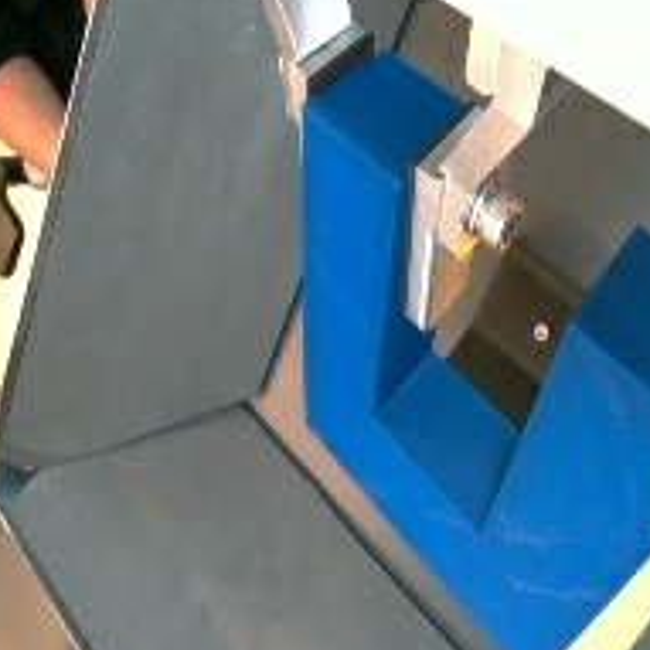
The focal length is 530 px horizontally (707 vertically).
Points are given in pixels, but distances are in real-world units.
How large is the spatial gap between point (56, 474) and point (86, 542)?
0.213ft

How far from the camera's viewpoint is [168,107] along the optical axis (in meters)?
0.428

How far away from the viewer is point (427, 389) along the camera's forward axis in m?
0.165

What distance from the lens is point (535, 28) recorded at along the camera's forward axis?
0.073 metres

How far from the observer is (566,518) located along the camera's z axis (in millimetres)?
115

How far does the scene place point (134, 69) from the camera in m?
0.417

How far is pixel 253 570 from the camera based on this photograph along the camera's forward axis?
0.455 metres

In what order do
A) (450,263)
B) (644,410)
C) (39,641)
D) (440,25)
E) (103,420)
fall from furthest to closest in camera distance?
(39,641) → (103,420) → (440,25) → (450,263) → (644,410)

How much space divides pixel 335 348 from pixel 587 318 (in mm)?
79

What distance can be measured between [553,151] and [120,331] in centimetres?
37.3

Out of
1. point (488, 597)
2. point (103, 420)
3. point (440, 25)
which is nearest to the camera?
point (488, 597)

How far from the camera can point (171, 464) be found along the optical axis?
503mm

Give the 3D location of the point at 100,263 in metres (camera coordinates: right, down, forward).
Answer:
(-0.188, -0.038, 0.458)

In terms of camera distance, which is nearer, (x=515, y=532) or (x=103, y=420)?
(x=515, y=532)

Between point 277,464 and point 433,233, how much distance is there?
1.322ft

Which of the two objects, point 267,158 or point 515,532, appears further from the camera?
point 267,158

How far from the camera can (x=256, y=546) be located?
18.27 inches

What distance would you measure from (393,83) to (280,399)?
1.307 ft

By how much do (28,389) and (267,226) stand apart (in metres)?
0.239

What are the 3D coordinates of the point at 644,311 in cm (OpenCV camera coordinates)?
(6.0, -0.2, 9.5)

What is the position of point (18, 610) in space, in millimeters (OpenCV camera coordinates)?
(-853, 599, 1491)

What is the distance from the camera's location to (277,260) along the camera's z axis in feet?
1.562

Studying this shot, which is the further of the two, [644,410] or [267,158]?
[267,158]
